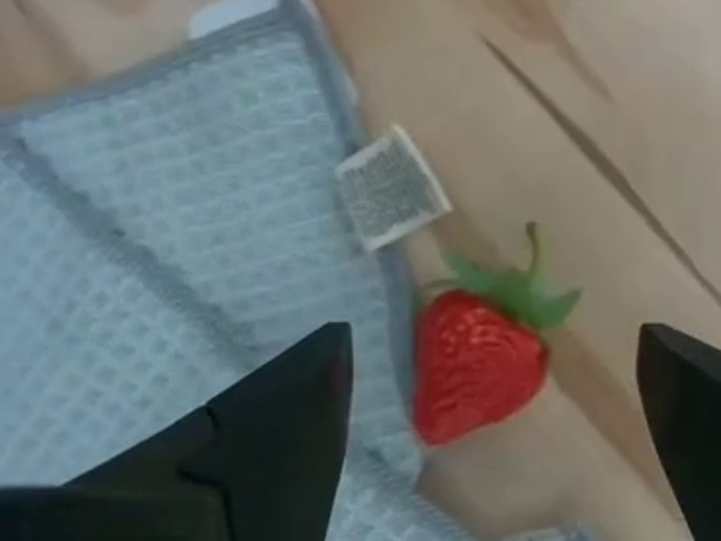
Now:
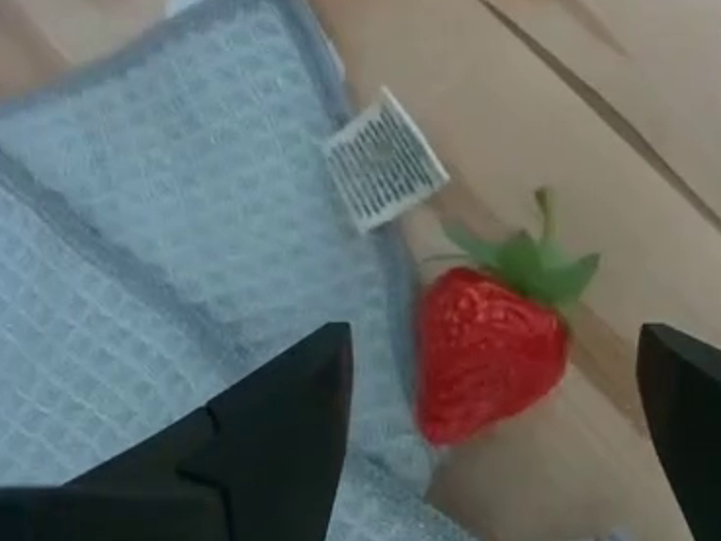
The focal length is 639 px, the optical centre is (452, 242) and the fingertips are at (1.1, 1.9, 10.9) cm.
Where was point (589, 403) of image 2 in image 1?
[564, 413]
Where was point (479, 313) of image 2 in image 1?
[473, 336]
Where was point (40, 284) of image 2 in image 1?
[63, 278]
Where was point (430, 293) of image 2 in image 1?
[430, 313]
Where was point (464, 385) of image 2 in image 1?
[456, 396]
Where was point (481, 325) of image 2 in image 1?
[475, 346]
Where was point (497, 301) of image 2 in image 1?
[489, 326]
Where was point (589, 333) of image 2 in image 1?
[567, 352]
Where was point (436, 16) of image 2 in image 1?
[444, 54]
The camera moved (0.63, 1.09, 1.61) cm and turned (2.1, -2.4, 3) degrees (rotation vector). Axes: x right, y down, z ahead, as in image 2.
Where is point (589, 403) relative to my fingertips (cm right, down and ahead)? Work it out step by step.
Match in image 1: (564, 413)
Lens distortion: small
Without the rotation = (564, 413) rotated by (-2.1, 2.4, -3) degrees = (603, 433)
Parallax in y = 433 − 403 = 30 px
Pixels from centre = 433 − 242 = 191 px
Depth = (focal length × move down − pixels from centre × move ahead) ÷ parallax = (639 × 1.09 − 191 × 1.61) ÷ 30 = (696.51 − 307.51) ÷ 30 = 389 ÷ 30 = 13.0 cm
Right of the camera = (x − centre x) × depth ÷ focal length = (589 − 452) × 13.0 ÷ 639 = 2.8 cm
Down from the camera = (y − centre y) × depth ÷ focal length = (403 − 242) × 13.0 ÷ 639 = 3.3 cm
From the fingertips = (right, down, depth) − fingertips = (2.8, 3.3, 13.0) − (1.1, 1.9, 10.9) = (1.7, 1.4, 2.1) cm
Would closing now pinch that exact spot? no
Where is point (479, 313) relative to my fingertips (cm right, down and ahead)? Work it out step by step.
Match in image 1: (473, 336)
Lens distortion: small
Without the rotation = (473, 336) rotated by (-2.1, 2.4, -3) degrees = (506, 358)
Parallax in y = 358 − 313 = 45 px
Pixels from centre = 358 − 242 = 116 px
Depth = (focal length × move down − pixels from centre × move ahead) ÷ parallax = (639 × 1.09 − 116 × 1.61) ÷ 45 = (696.51 − 186.76) ÷ 45 = 509.75 ÷ 45 = 11.3 cm
Right of the camera = (x − centre x) × depth ÷ focal length = (479 − 452) × 11.3 ÷ 639 = 0.5 cm
Down from the camera = (y − centre y) × depth ÷ focal length = (313 − 242) × 11.3 ÷ 639 = 1.3 cm
From the fingertips = (right, down, depth) − fingertips = (0.5, 1.3, 11.3) − (1.1, 1.9, 10.9) = (-0.6, -0.6, 0.4) cm
Would closing now pinch that exact spot? maybe
